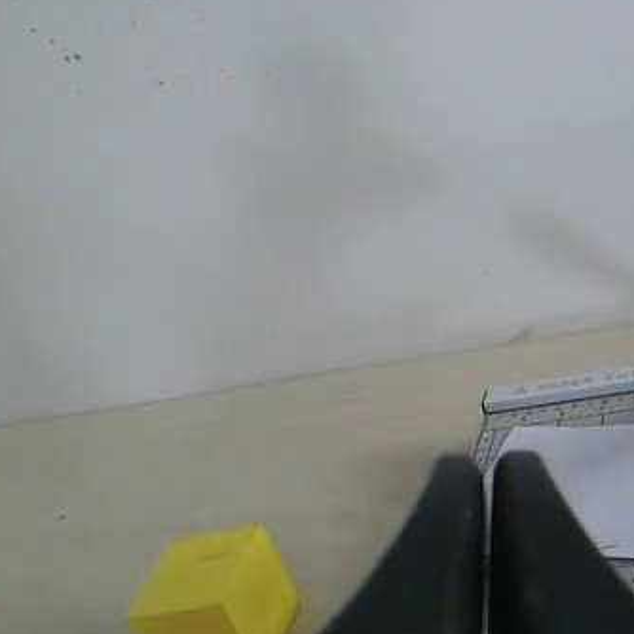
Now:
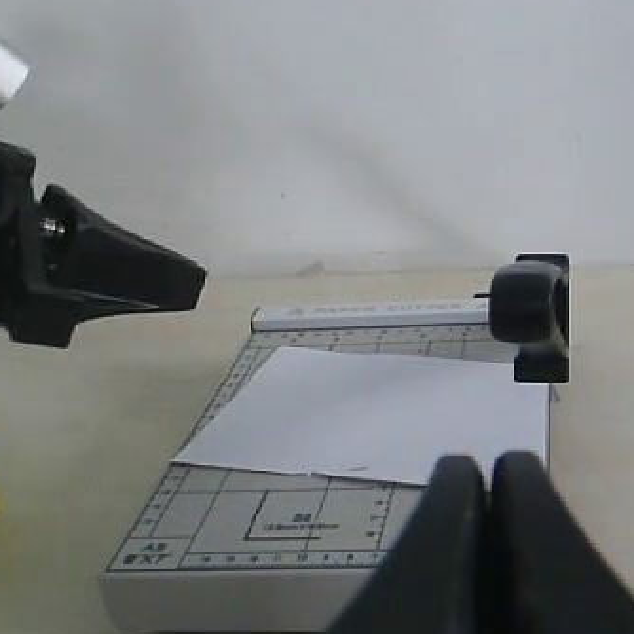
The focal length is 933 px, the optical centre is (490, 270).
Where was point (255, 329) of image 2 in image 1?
[487, 411]
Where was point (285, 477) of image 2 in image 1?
hidden
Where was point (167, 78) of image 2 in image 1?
[372, 187]
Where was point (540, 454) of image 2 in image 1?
out of view
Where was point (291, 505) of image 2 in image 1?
hidden
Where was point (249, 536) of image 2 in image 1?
hidden
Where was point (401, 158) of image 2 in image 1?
[590, 224]
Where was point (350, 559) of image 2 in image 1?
out of view
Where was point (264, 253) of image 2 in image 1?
[476, 327]
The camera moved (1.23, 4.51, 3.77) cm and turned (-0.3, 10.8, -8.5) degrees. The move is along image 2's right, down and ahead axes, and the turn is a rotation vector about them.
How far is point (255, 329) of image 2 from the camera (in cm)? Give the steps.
In image 1: (487, 411)
Lens distortion: small
Corrected for the turn = (487, 411) rotated by (0.3, -10.8, 8.5) degrees = (289, 394)
Parallax in y = 394 - 329 = 65 px
Pixels from centre = 394 - 270 = 124 px
Depth = (focal length × move down - pixels from centre × move ahead) / parallax = (933 × 4.51 - 124 × 3.77) / 65 = (4207.83 - 467.48) / 65 = 3740.35 / 65 = 57.5 cm
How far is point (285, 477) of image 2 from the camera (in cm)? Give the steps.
In image 1: hidden, so can't triangulate
Estimated depth ≈ 43.8 cm
